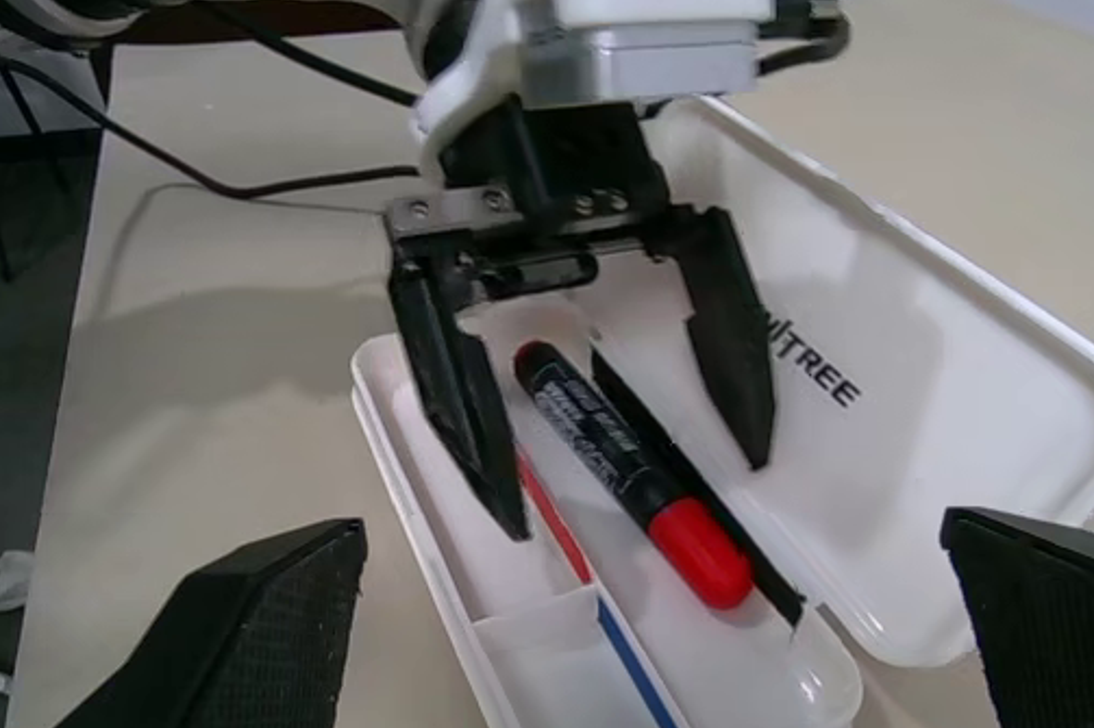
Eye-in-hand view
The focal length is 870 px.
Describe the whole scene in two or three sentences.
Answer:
A white and black robot gripper hovers over an open white case on a pale tabletop. Inside the case lies a black marker with a red cap, and dark cables run across the table behind it. The black fingers of another gripper show at the lower left and right edges.
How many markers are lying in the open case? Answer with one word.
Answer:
One
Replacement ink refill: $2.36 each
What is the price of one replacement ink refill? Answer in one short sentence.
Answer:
One replacement ink refill costs $2.36.
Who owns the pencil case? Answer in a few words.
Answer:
Can't tell from the photo.
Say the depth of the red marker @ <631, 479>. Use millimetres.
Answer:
255 mm
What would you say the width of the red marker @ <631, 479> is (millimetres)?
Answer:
17 mm
